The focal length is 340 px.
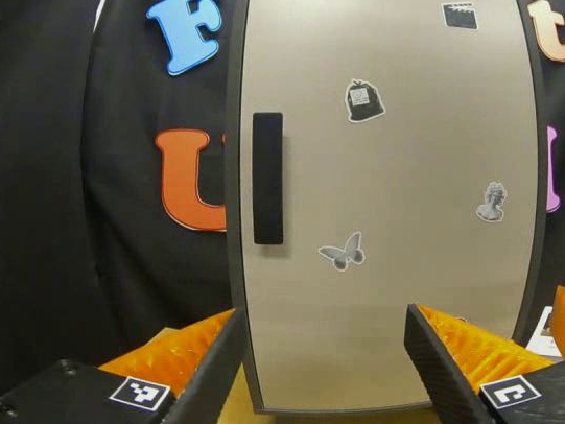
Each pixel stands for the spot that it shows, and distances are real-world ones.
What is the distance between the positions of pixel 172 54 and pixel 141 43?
137 millimetres

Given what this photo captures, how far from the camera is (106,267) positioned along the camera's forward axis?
88.4cm

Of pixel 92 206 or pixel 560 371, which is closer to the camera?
pixel 560 371

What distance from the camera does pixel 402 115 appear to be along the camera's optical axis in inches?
13.02

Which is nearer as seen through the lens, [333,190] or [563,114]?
[333,190]

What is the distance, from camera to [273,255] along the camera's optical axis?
381mm

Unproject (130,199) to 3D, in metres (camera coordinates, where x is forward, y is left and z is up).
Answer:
(0.839, 0.413, 0.023)

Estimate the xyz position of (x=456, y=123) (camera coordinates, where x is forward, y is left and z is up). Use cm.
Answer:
(32.3, -19.3, 10.8)

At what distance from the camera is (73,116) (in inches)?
30.26

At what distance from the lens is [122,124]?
0.82m

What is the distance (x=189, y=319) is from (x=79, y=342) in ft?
1.23

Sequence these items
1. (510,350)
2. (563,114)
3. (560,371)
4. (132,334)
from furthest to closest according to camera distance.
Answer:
(132,334) → (563,114) → (510,350) → (560,371)

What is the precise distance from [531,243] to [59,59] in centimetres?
111.9

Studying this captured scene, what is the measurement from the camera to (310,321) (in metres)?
0.39

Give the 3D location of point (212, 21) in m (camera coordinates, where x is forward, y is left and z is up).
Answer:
(0.774, 0.218, 0.584)

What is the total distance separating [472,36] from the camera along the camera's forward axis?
0.30 metres

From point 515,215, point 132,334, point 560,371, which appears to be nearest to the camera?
point 560,371

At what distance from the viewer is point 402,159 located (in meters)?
0.34

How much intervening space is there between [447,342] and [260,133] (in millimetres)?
297

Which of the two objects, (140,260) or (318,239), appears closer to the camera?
(318,239)

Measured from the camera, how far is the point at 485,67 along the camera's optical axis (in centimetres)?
30.3

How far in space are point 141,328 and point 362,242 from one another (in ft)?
2.77

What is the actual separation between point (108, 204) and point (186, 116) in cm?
35.3
